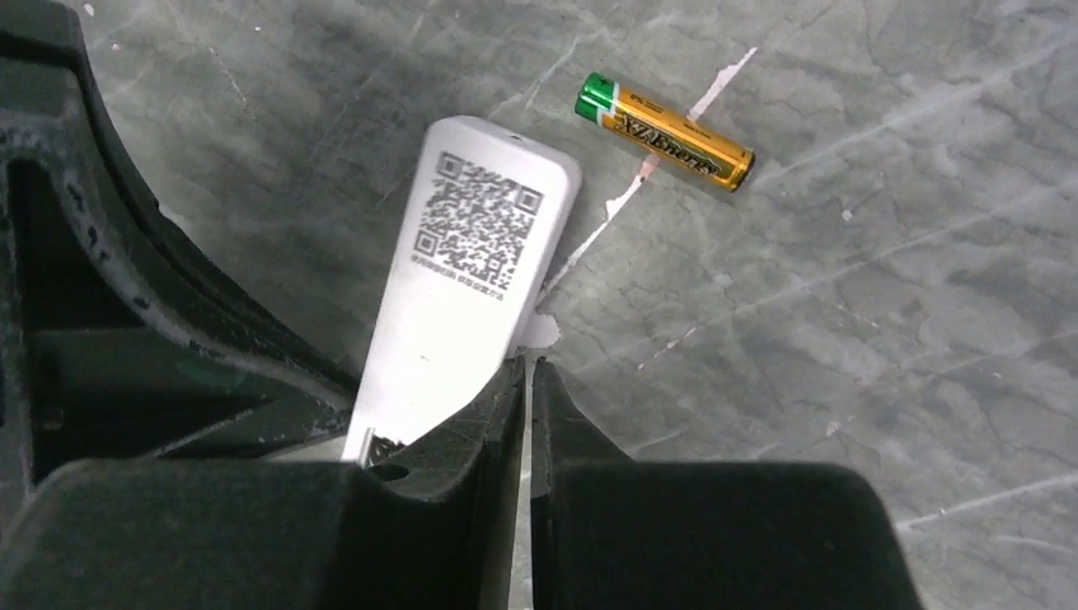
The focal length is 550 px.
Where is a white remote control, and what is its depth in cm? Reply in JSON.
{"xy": [496, 184], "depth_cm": 12.4}
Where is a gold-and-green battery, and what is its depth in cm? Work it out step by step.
Position in the image: (612, 104)
Edges: (581, 90), (747, 173)
Apparent size = √((747 − 581)² + (173 − 90)²) = 186 px
Actual size ≈ 4.2 cm
Distance from the camera = focal length × actual size / apparent size = 550 × 4.2 / 186 = 12.4 cm
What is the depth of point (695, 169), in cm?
12.6
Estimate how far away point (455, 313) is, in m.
0.137
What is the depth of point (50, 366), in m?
0.100
